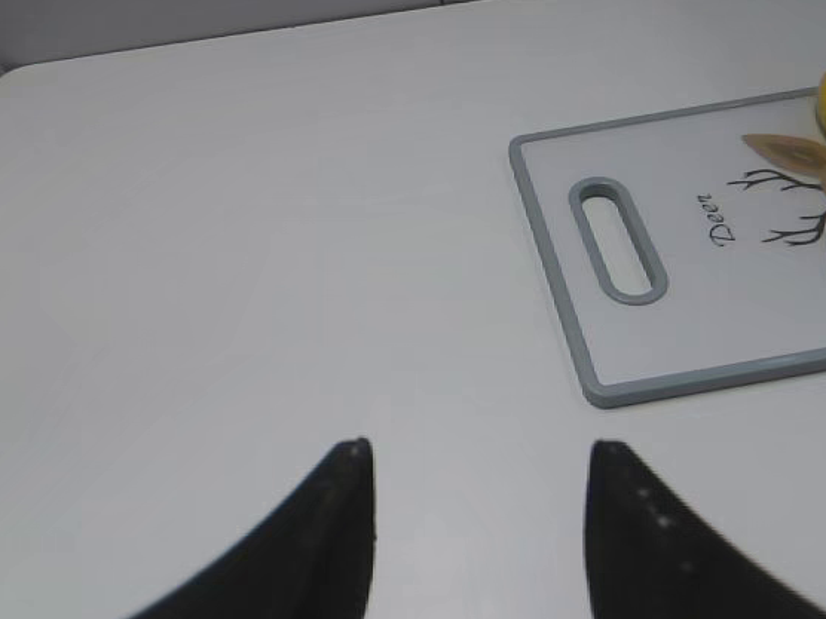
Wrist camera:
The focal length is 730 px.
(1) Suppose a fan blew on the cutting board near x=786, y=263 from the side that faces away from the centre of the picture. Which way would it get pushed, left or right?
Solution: left
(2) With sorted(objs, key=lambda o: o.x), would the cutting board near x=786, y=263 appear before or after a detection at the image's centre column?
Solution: after
